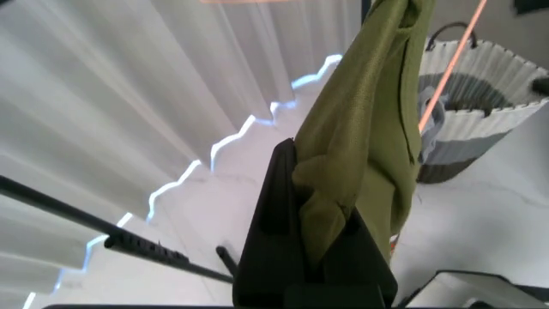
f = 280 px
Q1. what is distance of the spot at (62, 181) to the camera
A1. Approximately 102.3 cm.

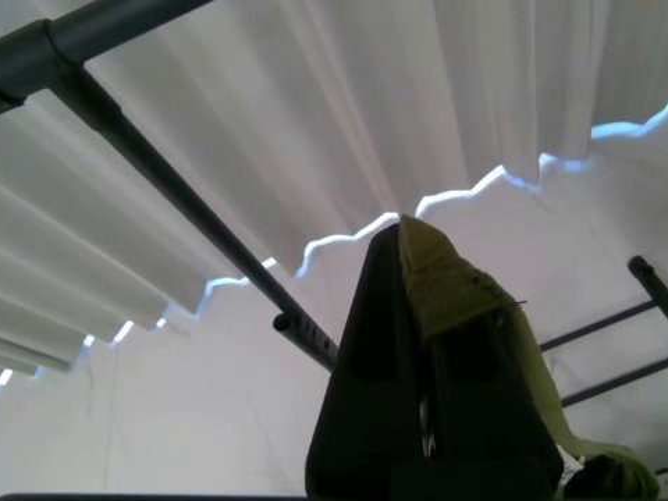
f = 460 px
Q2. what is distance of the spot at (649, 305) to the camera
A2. Approximately 107.3 cm.

